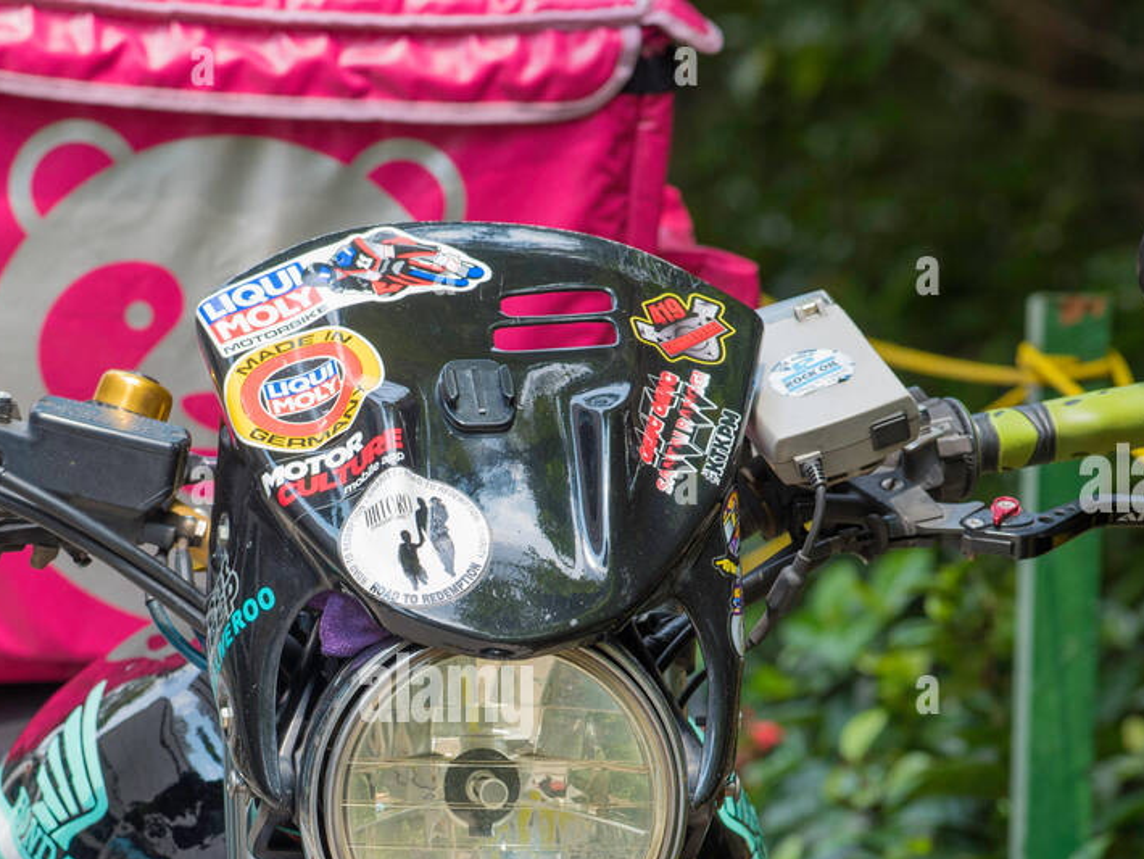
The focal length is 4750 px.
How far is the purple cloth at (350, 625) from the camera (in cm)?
318.4
